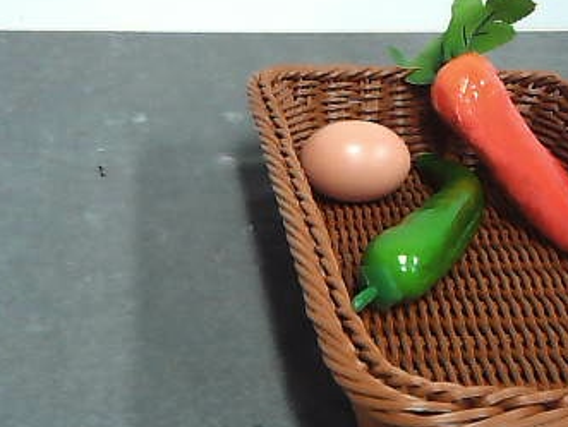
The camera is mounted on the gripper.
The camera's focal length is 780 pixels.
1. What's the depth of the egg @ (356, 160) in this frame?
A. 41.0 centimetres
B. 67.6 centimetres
A.
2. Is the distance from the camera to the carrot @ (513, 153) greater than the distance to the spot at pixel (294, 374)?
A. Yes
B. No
A.
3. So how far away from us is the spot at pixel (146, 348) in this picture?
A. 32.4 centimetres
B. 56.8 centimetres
A.
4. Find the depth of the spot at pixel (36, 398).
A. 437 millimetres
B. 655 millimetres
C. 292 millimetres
C.
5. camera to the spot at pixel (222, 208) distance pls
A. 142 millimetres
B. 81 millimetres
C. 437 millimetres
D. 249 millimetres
C.
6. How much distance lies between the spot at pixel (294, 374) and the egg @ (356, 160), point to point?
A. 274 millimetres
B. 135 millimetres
B.
